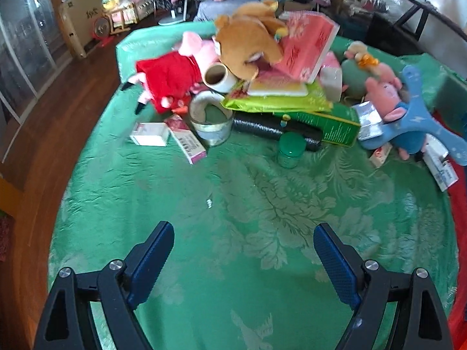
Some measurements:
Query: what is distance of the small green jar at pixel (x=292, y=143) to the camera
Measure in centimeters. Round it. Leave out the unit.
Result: 29
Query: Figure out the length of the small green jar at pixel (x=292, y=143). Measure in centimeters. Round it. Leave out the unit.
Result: 6
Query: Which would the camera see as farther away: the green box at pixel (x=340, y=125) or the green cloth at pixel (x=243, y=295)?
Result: green box
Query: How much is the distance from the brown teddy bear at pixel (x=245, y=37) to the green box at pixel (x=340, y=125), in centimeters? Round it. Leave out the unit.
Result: 22
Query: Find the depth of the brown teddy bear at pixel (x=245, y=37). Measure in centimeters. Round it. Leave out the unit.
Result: 26
